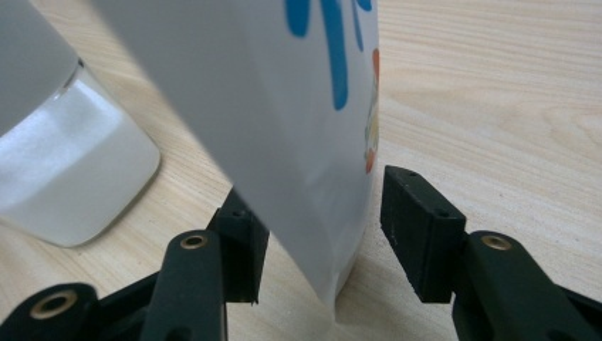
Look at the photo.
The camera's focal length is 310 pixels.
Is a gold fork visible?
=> no
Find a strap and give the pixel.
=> no strap visible
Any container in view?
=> yes
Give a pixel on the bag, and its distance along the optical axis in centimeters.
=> (284, 128), 3.6 cm
